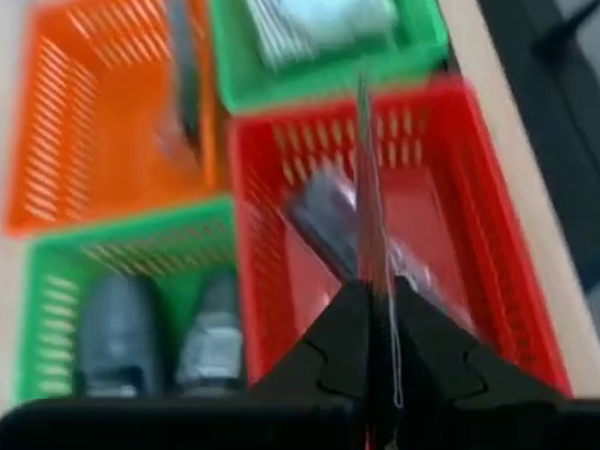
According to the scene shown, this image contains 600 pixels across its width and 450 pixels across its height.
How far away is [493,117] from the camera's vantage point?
0.258 meters

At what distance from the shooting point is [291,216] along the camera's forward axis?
0.246 m

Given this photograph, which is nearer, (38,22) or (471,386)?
(471,386)

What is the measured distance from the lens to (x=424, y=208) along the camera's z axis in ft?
0.787

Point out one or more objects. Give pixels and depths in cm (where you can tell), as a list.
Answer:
- thin silvery sachet [364, 173]
- dark packet [345, 232]: 23.7 cm

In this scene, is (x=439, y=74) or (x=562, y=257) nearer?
(x=562, y=257)

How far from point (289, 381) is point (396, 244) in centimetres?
17.9

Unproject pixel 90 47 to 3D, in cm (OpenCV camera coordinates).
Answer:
(-13.6, -11.5, 31.5)

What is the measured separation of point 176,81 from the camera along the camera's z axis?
229mm

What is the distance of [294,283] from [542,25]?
59.6cm

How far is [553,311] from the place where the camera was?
8.57 inches

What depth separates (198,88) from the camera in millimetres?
234

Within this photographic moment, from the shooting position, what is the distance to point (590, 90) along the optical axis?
0.582 metres

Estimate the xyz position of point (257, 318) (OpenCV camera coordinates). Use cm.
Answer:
(-1.6, 3.6, 18.5)

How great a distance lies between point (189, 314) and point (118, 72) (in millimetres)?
183

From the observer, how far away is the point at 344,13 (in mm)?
262

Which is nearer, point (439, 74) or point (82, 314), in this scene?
point (82, 314)

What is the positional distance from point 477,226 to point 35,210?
0.224m
